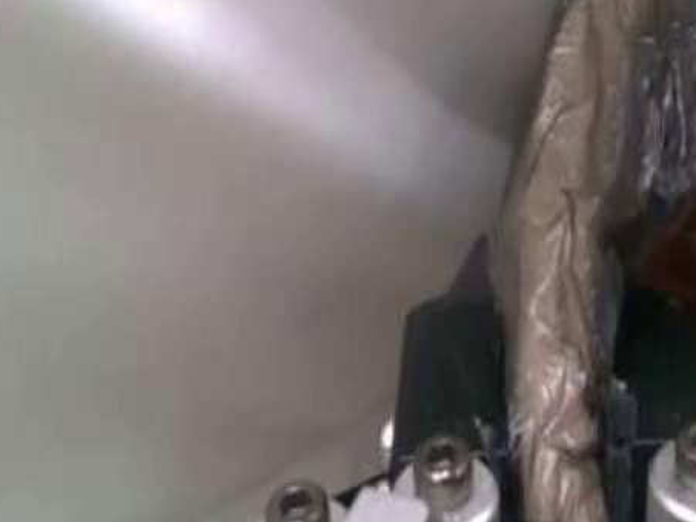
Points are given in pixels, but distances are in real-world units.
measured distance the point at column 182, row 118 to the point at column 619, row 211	8.4 centimetres
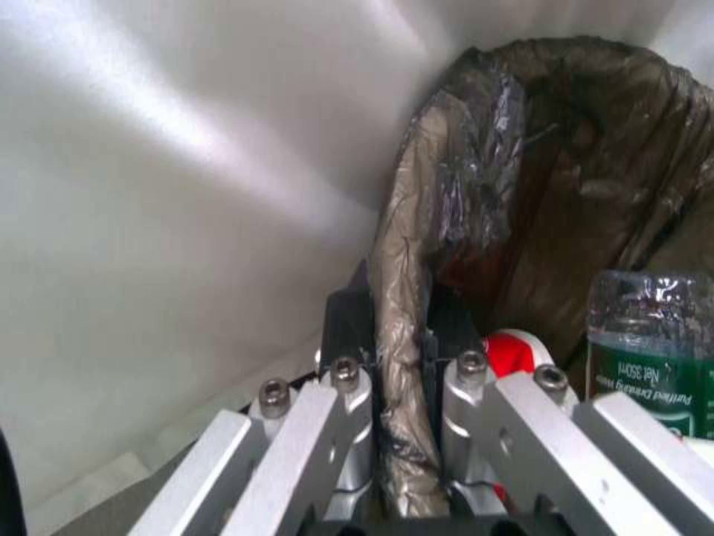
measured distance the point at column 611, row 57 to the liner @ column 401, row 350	15.3 centimetres
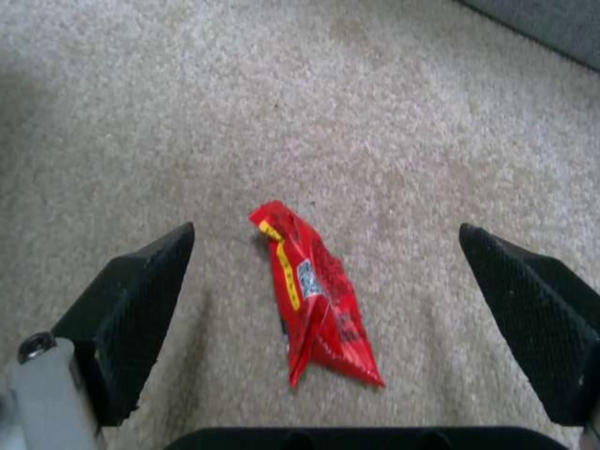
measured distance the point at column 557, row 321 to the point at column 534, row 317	0.8 centimetres
